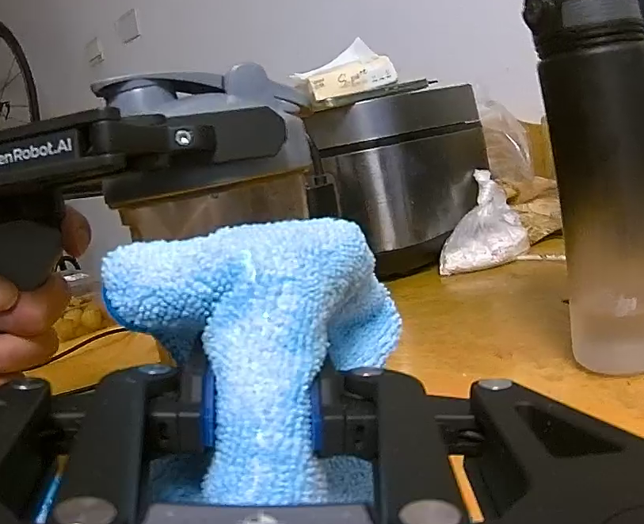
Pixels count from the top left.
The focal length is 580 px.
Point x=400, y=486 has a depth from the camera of 0.065 metres.
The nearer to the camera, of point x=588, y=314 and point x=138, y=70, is point x=588, y=314.
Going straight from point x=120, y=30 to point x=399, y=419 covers 1.907 metres.
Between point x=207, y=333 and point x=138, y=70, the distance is 1.784 metres.
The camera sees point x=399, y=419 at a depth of 0.083 metres.
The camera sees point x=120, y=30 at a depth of 1.706 metres.
